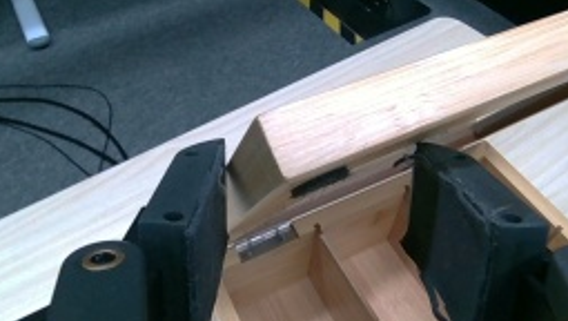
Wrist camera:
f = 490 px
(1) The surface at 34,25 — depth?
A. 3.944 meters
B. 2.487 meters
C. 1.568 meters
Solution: C
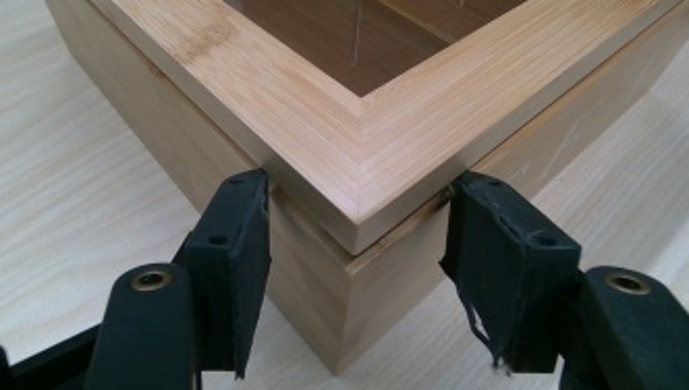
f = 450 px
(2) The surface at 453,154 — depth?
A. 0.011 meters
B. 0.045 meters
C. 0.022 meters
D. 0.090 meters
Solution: D
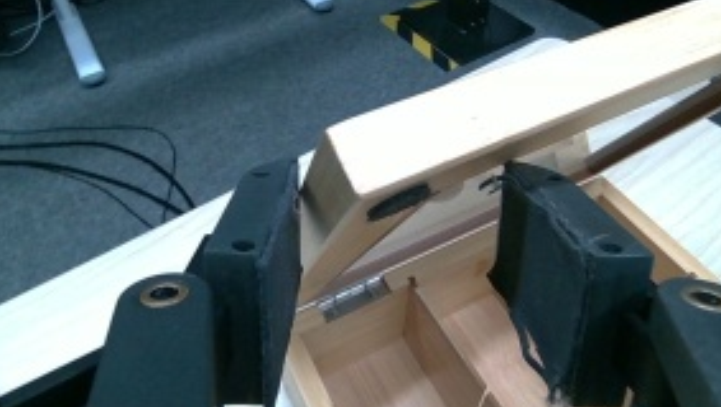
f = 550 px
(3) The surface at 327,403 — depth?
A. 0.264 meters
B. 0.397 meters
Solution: A
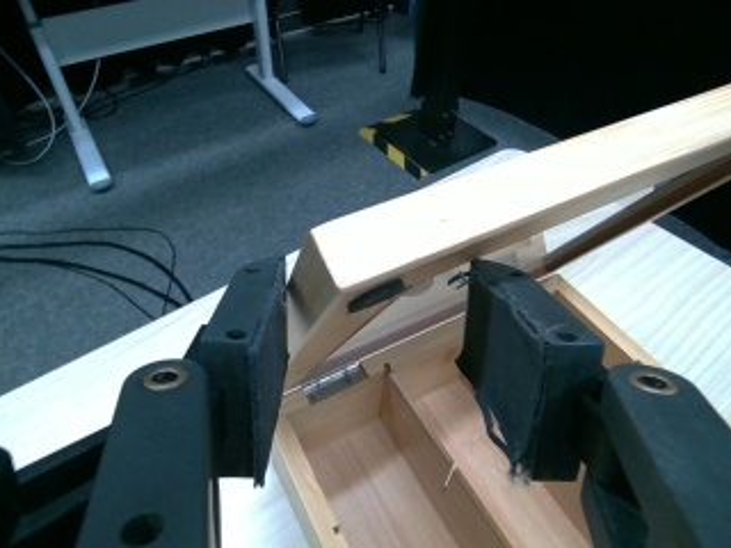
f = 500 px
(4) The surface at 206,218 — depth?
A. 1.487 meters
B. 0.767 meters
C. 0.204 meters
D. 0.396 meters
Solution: A
